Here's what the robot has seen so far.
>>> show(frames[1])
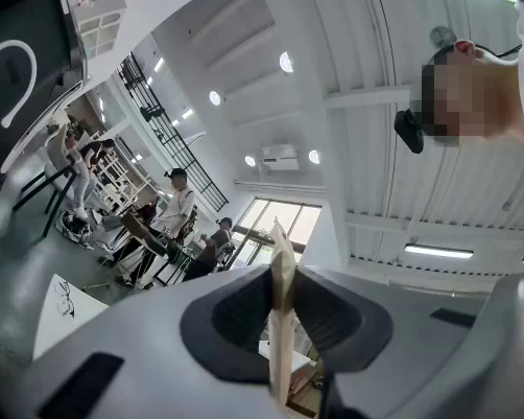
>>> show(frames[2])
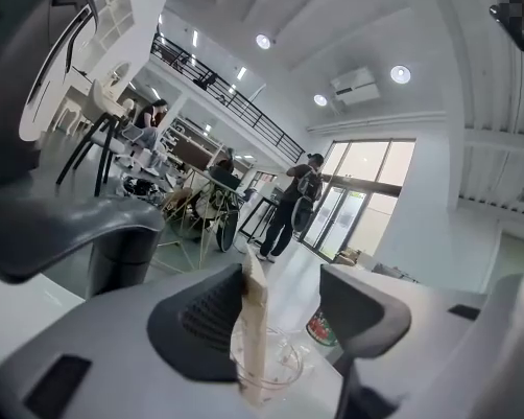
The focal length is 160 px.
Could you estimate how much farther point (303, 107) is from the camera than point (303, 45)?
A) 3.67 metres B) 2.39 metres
B
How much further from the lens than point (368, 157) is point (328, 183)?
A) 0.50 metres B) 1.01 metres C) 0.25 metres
B
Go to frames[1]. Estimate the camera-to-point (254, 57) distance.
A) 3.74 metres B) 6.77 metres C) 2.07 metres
A
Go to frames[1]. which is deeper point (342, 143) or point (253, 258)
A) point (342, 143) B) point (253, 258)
B
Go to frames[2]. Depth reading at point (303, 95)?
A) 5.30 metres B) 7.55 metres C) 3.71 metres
A
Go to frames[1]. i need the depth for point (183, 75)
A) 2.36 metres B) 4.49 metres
B
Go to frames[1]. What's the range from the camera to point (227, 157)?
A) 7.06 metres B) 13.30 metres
A
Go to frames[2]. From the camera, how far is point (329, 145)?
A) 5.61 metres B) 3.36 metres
A
